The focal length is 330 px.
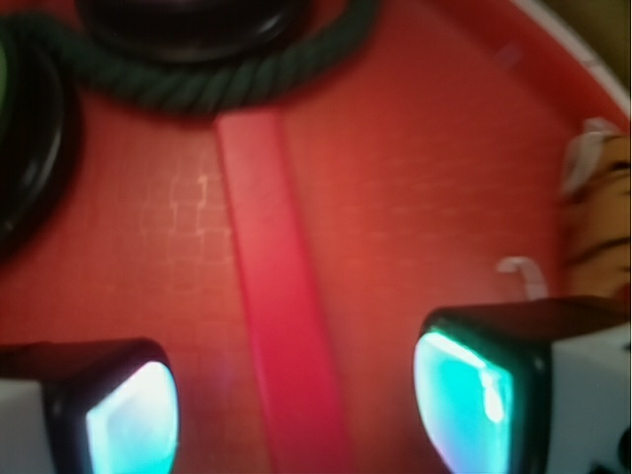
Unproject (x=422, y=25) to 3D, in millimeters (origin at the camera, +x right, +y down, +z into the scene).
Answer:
(47, -83, 119)

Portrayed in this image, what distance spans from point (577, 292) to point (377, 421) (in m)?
0.072

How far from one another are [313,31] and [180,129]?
59 millimetres

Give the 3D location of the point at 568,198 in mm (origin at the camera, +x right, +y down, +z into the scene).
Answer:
(90, -14, 102)

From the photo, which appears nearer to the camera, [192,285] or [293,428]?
[293,428]

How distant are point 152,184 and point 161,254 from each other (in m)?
0.022

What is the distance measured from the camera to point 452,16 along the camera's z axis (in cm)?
12.0

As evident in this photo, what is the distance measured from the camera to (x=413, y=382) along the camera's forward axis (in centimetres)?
9.3

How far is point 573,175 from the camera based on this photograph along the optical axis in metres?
0.102

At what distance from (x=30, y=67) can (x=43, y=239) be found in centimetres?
5.1

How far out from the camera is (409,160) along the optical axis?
0.107 m

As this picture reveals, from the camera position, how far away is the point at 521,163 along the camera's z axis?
0.111 metres

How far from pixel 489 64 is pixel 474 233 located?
0.069m

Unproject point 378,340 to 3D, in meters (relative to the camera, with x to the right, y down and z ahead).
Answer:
(0.023, 0.029, 0.094)

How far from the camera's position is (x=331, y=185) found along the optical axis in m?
0.103

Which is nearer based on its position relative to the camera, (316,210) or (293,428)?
(293,428)

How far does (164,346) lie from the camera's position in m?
0.088

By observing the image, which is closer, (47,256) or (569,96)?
(47,256)

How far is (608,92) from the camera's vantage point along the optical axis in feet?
0.343

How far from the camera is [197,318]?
9.1cm

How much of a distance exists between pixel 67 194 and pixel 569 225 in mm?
157
